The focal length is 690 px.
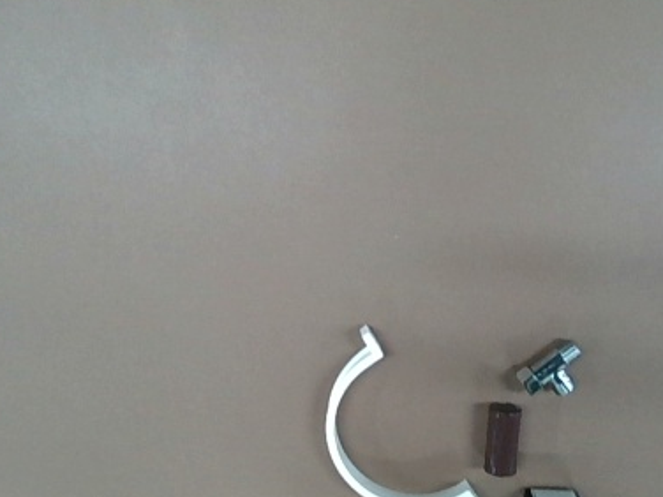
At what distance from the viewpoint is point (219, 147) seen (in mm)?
591

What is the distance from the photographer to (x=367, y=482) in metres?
0.61

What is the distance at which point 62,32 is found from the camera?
587mm

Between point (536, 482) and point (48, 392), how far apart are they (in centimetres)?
45.4

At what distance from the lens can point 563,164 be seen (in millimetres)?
580

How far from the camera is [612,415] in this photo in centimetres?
60.2

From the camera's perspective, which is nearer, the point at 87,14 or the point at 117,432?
the point at 87,14

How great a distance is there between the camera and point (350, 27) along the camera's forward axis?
1.886 ft

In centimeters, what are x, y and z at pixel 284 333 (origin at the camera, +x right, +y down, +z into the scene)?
(-4.1, 7.6, 60.7)

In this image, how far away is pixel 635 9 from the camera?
1.845ft

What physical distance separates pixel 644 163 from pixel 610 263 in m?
0.09

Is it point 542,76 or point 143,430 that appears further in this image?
point 143,430

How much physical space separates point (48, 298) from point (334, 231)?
25.8cm

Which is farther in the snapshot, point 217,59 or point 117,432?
point 117,432

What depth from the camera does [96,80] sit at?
0.59 meters

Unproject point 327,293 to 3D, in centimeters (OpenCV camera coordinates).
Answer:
(-0.3, 4.0, 60.2)

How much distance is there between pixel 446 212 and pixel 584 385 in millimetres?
202

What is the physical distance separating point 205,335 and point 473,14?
35.7 centimetres

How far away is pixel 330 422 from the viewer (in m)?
0.60

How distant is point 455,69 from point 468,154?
71 mm

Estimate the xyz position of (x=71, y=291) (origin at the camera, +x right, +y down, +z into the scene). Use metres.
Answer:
(-0.227, 0.039, 0.612)
